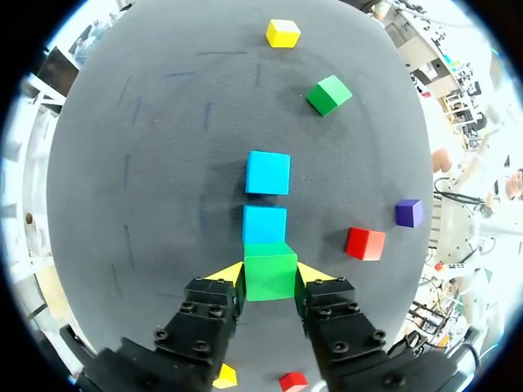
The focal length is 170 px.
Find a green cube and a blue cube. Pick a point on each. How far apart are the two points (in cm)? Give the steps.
Green cube: at (329, 93), depth ≈ 13.3 cm
Blue cube: at (267, 167), depth ≈ 12.3 cm
Gap across the image ≈ 9.7 cm
Depth gap = 13.3 - 12.3 = 1.0 cm
Straight-line distance = sqrt(gap across the image^2 + depth gap^2) = sqrt(9.7^2 + 1.0^2) = 9.8 cm
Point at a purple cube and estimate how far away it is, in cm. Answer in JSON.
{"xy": [409, 210], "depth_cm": 16.5}
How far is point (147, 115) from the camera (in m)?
0.127
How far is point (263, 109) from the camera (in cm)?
15.1
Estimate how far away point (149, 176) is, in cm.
13.0
